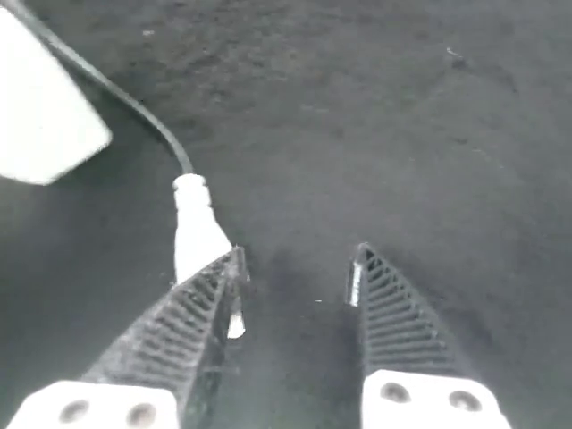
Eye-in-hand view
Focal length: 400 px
the loose white two-prong plug at column 198, row 239 camera range (millimetres): 135
point column 298, row 13 camera range (millimetres): 144
point column 325, row 289 camera range (millimetres): 142
